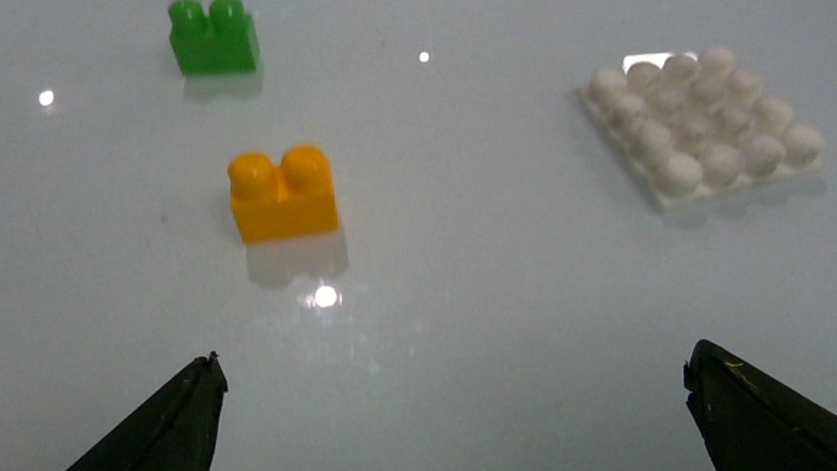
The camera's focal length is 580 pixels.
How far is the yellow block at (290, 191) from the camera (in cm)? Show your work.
Real size ≈ 6.1 cm
Opposite edges: (231, 200), (332, 186)
Apparent size = √((332 − 231)² + (200 − 186)²) = 102 px
Depth = focal length × real size ÷ apparent size = 580 × 6.1 ÷ 102 = 34.7 cm
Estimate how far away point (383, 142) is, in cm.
43.4
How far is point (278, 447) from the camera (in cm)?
29.4
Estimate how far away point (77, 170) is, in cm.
42.7
